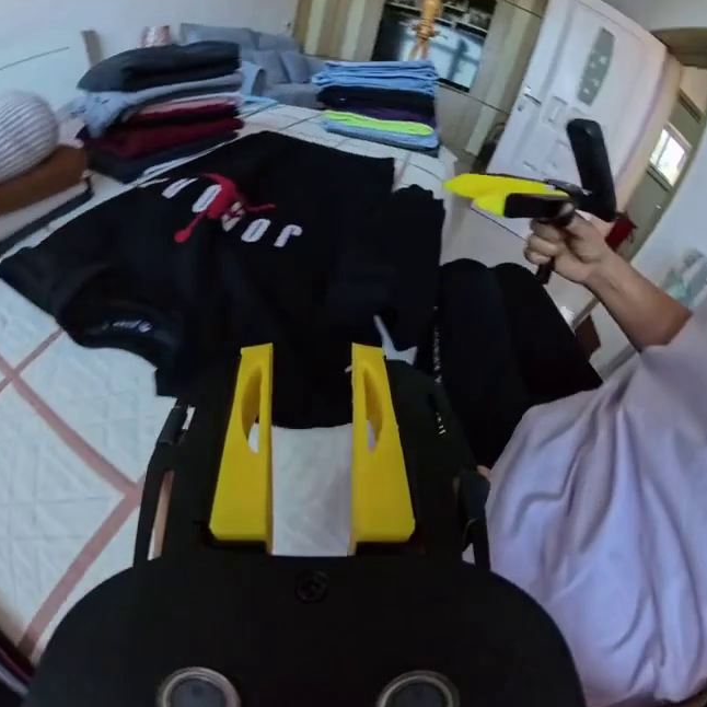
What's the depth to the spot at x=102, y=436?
approx. 21 cm
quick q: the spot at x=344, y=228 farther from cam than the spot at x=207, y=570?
yes
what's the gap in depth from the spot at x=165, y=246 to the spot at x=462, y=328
approx. 20 cm
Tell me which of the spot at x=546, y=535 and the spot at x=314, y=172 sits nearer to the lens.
the spot at x=546, y=535
